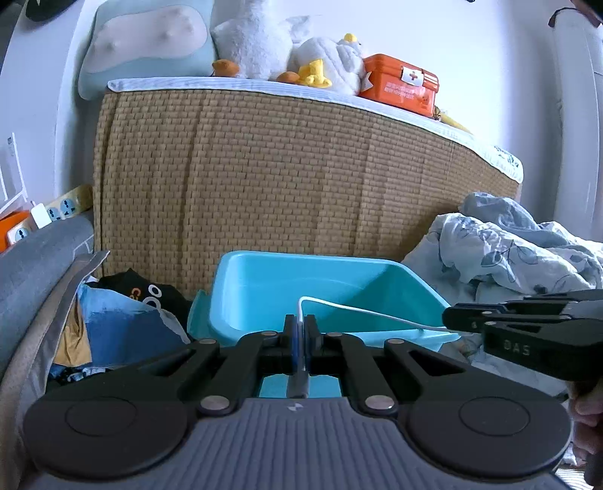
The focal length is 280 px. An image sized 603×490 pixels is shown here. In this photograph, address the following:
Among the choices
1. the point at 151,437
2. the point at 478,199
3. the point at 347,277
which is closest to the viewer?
the point at 151,437

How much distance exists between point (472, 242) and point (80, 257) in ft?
2.028

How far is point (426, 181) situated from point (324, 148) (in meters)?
0.259

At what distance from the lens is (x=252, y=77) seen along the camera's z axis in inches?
19.55

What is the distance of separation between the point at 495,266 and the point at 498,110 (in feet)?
2.721

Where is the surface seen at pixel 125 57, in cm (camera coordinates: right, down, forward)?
(-34.0, -38.3, 37.4)

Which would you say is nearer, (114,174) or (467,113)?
(114,174)

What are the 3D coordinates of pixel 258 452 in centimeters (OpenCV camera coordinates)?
(-0.8, 3.8, 4.3)

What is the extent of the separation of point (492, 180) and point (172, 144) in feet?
2.624

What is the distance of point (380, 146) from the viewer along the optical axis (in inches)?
20.88

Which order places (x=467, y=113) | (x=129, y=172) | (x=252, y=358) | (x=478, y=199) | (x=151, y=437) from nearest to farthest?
1. (x=151, y=437)
2. (x=252, y=358)
3. (x=129, y=172)
4. (x=478, y=199)
5. (x=467, y=113)

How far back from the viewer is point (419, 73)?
1.715 feet

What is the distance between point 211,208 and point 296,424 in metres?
0.464

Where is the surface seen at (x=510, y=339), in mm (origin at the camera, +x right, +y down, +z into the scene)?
(114, 47, 115)

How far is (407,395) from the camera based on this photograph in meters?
0.068

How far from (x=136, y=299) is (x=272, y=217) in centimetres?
27.8

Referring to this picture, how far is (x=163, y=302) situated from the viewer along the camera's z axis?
1.320ft

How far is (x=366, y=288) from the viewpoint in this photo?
0.394m

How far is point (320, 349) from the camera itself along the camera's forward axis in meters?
0.099

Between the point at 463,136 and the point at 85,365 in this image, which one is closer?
the point at 85,365

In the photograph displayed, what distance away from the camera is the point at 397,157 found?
1.794ft

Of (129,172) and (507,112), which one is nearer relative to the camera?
(129,172)

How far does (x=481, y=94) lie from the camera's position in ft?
2.350
